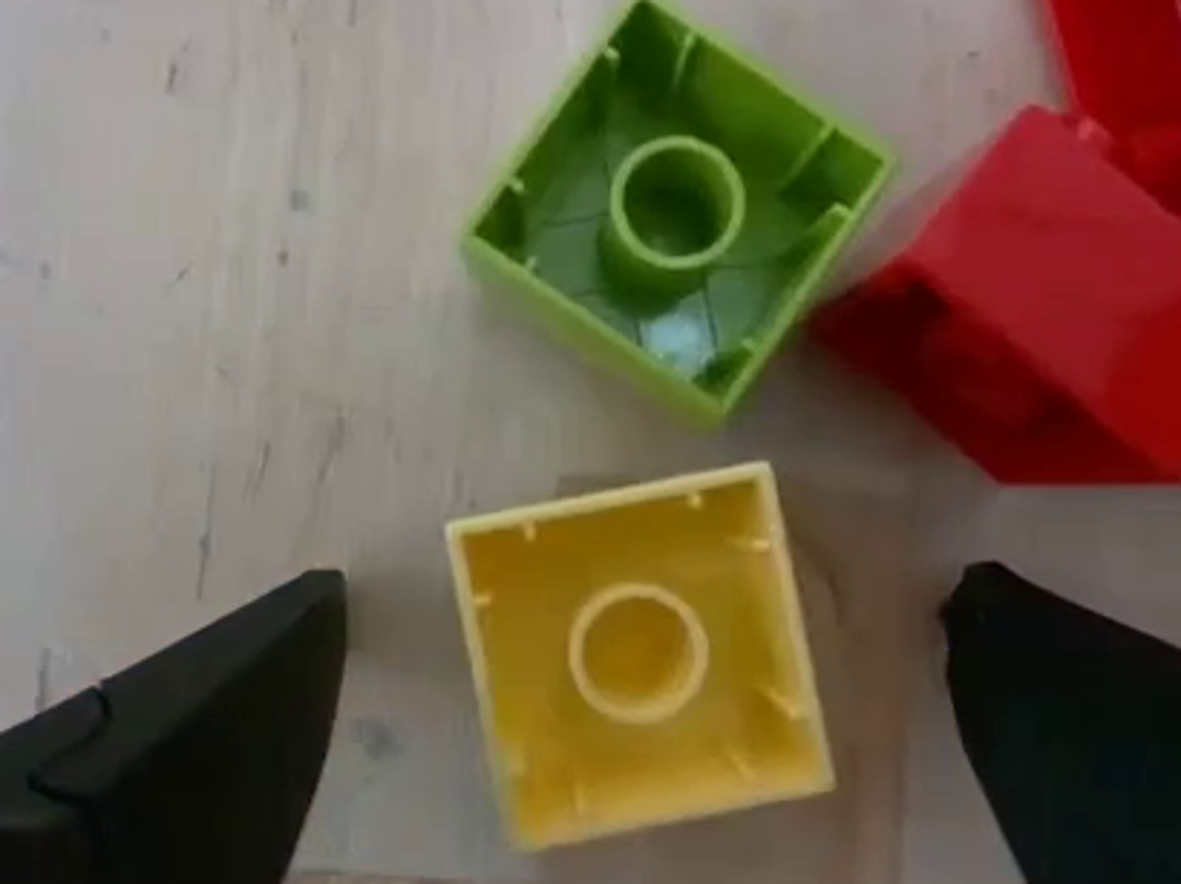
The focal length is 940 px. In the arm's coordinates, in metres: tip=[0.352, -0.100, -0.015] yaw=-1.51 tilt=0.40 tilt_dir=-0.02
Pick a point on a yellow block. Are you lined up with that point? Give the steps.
Yellow block: at (638, 649)
Going straight down, the gripper lands at: (641, 603)
Error right in the picture ≈ -0.003 m
Error up in the picture ≈ -0.002 m
Picture right, in the arm's axes = (cos(yaw), sin(yaw)) = (cos(-1.51), sin(-1.51)) = (0.061, -0.998)
Picture up, in the arm's axes = (-sin(yaw), cos(yaw)) = (0.998, 0.061)
Move = error right × picture right + error up × picture up = -0.003 × (0.061, -0.998) + (-0.002) × (0.998, 0.061) = (-0.002, 0.003) m
New position = tip + move = (0.352, -0.100) + (-0.002, 0.003) = (0.350, -0.097) m
Length of the move = √((-0.002)² + 0.003²) = 0.004 m
Lined up (within 0.02 m)? 0.004 < 0.02, so yes
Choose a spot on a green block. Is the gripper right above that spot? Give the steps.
Green block: at (678, 205)
Going straight down, the gripper lands at: (641, 603)
Error right in the picture ≈ 0.002 m
Error up in the picture ≈ 0.043 m
Picture right, in the arm's axes = (cos(yaw), sin(yaw)) = (cos(-1.51), sin(-1.51)) = (0.061, -0.998)
Picture up, in the arm's axes = (-sin(yaw), cos(yaw)) = (0.998, 0.061)
Move = error right × picture right + error up × picture up = 0.002 × (0.061, -0.998) + 0.043 × (0.998, 0.061) = (0.043, 0.001) m
New position = tip + move = (0.352, -0.100) + (0.043, 0.001) = (0.395, -0.099) m
Length of the move = √(0.043² + 0.001²) = 0.043 m
Lined up (within 0.02 m)? 0.043 ≥ 0.02, so no
